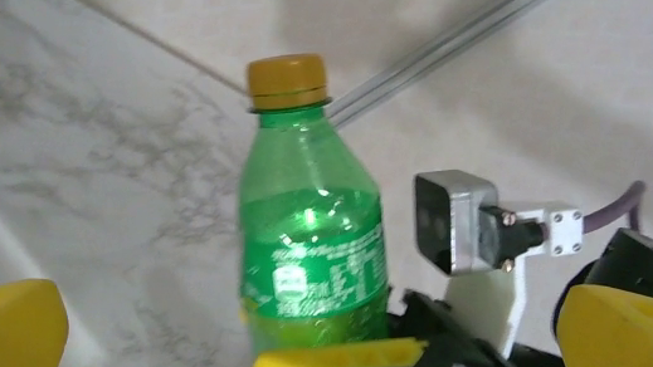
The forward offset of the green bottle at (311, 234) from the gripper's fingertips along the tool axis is 7.1cm.
